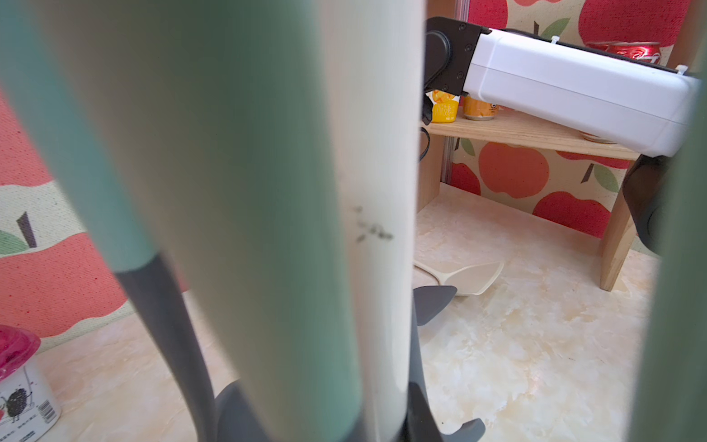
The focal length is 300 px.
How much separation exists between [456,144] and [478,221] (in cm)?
29.7

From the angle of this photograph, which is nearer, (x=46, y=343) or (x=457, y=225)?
(x=46, y=343)

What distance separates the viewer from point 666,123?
204 mm

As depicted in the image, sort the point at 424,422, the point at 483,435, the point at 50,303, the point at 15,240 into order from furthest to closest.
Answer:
the point at 50,303, the point at 15,240, the point at 483,435, the point at 424,422

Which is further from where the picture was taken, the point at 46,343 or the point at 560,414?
the point at 46,343

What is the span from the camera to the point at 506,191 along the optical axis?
78.8 centimetres

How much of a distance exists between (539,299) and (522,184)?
1.268ft

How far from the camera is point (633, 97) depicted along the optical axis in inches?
8.11

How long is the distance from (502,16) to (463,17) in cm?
9.4

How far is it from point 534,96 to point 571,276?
15.13 inches

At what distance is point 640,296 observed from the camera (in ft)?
1.458

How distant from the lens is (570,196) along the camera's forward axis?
2.185ft

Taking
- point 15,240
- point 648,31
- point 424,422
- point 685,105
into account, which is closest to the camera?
point 424,422

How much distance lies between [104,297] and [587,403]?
0.663 meters

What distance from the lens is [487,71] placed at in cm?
25.2

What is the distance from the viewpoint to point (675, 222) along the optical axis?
6.7 centimetres

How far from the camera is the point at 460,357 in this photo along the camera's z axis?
380 millimetres

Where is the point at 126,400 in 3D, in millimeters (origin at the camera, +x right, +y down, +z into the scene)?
(-262, 196, 366)

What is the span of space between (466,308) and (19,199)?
23.71 inches

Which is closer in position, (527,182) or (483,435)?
(483,435)

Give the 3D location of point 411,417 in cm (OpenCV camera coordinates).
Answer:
(1.4, 4.4, 7.2)

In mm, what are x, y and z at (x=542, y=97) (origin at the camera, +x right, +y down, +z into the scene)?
(155, -95, 241)

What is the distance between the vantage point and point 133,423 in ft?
1.124
